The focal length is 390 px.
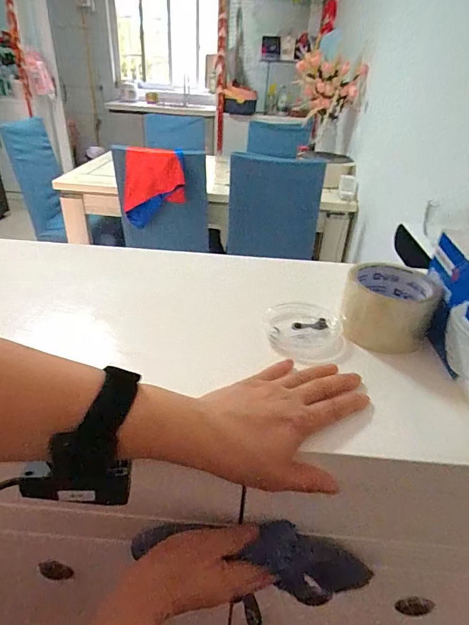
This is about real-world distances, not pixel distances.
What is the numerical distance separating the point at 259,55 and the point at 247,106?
25.3 centimetres

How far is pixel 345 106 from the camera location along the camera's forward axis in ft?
5.526

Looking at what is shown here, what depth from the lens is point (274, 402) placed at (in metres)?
0.294

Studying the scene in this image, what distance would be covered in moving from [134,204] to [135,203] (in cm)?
1.4

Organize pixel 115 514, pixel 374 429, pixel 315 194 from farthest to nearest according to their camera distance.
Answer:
pixel 315 194 → pixel 115 514 → pixel 374 429

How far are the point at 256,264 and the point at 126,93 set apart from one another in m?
2.202

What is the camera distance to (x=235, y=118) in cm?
220.5

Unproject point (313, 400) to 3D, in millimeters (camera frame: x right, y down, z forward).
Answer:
(62, 69, 310)

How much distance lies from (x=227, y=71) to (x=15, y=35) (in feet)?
3.457

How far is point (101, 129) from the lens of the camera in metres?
2.309

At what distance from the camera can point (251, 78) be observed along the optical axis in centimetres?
225.0

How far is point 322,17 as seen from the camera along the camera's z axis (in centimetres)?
230.1

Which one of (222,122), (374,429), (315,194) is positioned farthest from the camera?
(222,122)

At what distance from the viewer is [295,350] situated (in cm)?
38.4

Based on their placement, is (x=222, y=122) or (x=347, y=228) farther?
(x=222, y=122)

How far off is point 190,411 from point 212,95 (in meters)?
2.724

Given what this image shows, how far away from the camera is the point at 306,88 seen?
5.250 ft

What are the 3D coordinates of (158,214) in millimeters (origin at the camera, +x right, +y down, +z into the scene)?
(-285, -368, 1471)

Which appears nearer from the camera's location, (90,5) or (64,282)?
(64,282)

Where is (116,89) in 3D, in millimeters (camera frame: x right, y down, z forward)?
(-669, -1261, 2217)

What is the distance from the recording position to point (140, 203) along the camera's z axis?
54.84 inches

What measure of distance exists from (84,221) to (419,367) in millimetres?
1514

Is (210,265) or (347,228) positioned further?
(347,228)
